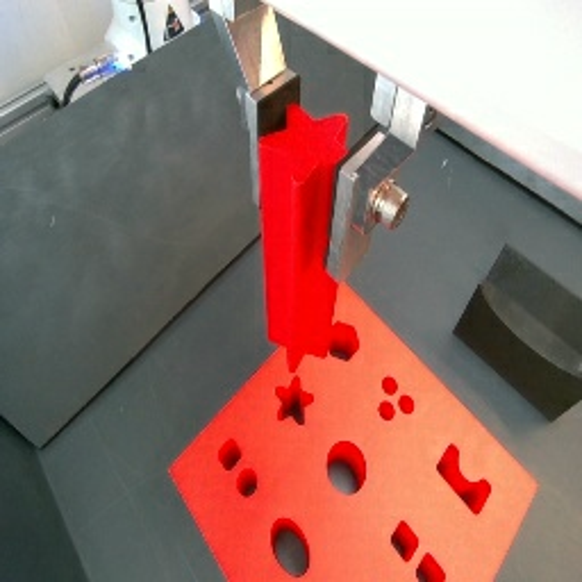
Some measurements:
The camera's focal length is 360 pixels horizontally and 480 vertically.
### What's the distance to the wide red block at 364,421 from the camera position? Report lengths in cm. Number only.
33.2

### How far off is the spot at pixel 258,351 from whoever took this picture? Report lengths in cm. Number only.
42.3

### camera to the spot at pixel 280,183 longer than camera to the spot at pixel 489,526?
No.

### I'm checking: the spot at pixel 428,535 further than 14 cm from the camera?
Yes.

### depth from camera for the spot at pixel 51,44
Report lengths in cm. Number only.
67.1

